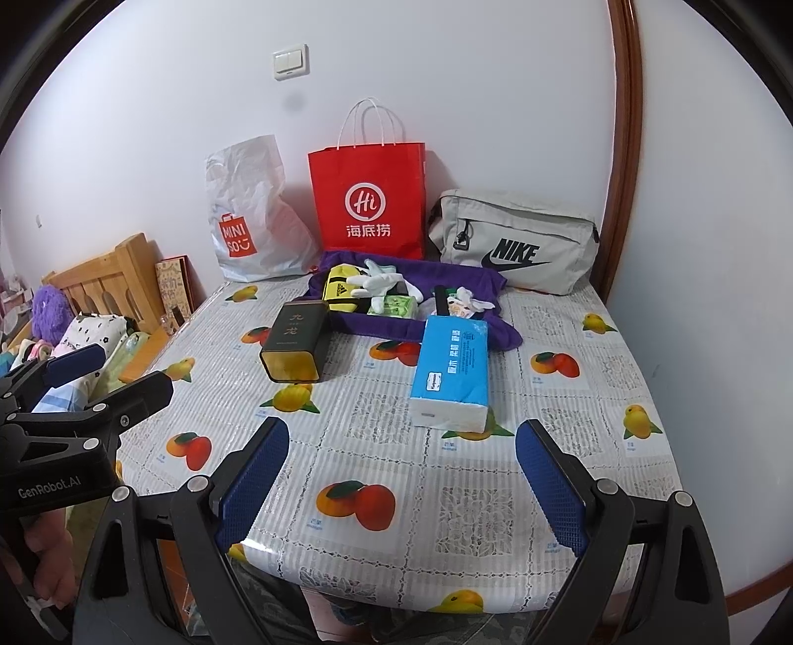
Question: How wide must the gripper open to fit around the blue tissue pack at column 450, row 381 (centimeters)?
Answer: ~8.5cm

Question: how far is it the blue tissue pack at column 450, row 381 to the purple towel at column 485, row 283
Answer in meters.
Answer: ~0.290m

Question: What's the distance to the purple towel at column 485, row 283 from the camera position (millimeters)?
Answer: ~563mm

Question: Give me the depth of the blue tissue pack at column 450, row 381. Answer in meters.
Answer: ~0.340m

